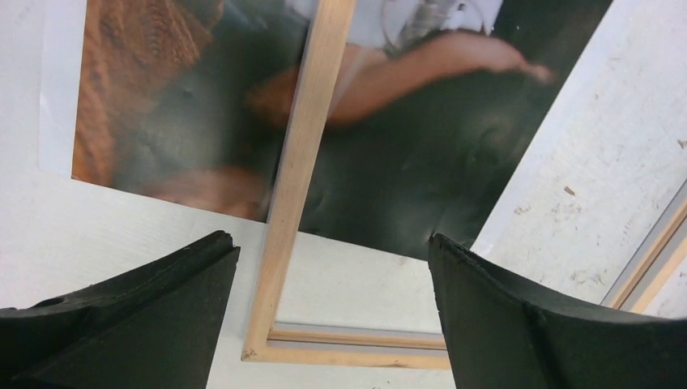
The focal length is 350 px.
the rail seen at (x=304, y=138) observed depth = 7.8 inches
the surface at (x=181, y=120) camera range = 7.7 inches
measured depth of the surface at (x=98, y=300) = 2.9 inches
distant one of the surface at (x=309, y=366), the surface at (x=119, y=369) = The surface at (x=309, y=366)
